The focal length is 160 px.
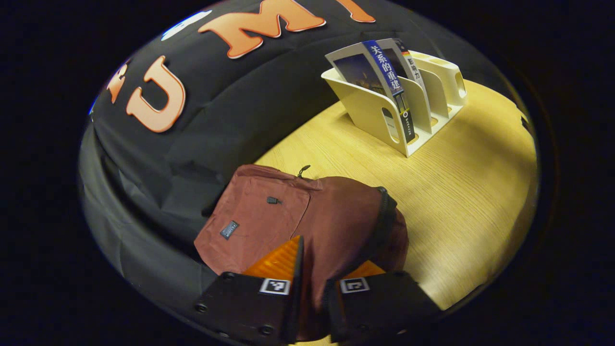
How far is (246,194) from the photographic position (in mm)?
331

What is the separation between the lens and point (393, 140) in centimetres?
26.2

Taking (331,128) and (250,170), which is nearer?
(250,170)

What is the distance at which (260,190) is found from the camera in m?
0.317

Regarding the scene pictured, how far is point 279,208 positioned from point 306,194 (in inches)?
2.39

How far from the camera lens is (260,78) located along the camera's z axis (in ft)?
1.243

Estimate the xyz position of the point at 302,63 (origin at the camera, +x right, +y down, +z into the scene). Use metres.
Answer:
(-0.012, -0.430, 0.381)

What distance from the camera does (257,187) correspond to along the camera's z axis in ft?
1.065

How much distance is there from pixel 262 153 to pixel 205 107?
1.026ft

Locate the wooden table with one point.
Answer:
(471, 192)

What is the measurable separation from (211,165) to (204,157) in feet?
0.164

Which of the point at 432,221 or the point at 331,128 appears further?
the point at 331,128

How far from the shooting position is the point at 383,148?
0.303 meters

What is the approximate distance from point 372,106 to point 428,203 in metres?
0.214

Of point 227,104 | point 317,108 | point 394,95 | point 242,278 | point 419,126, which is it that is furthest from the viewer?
point 317,108

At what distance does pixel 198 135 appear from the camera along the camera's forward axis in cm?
43.5

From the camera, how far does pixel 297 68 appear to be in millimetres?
391

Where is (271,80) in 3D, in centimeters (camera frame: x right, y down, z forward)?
(-11.1, -35.6, 39.6)
